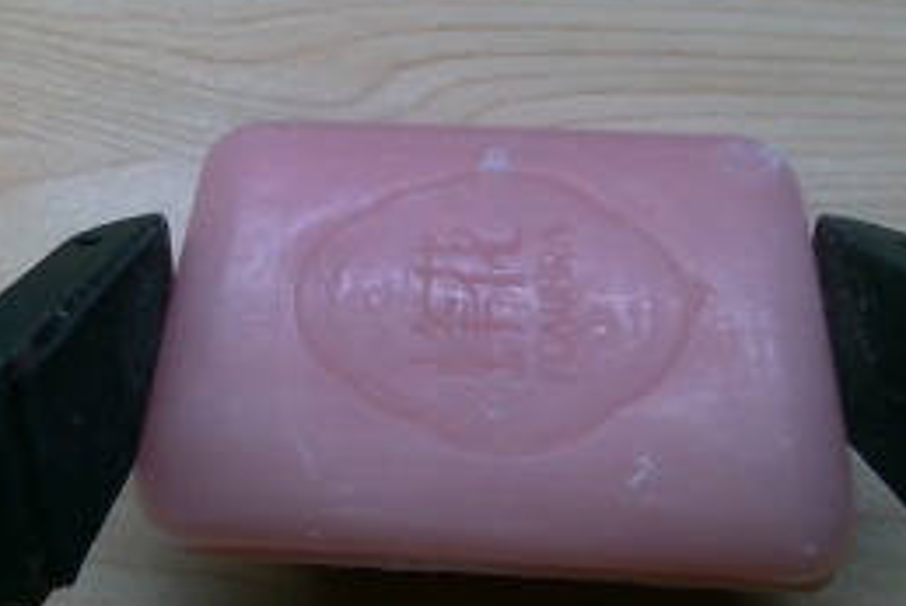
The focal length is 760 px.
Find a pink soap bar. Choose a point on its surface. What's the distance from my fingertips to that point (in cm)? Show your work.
Where the fingertips would meet: pixel (482, 271), depth ≈ 11.2 cm
Pink soap bar: pixel (498, 376), depth ≈ 7.3 cm
Ahead = object depth - fingertip depth = 7.3 - 11.2 = -3.9 cm
Right of the fingertips ≈ -0.2 cm
Down from the fingertips ≈ 0.8 cm
Straight-line distance = √(ahead² + right² + down²) = √((-3.9)² + (-0.2)² + 0.8²) = 4.0 cm
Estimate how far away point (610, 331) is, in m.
0.074
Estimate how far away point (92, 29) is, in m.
0.143
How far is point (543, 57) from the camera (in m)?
0.138
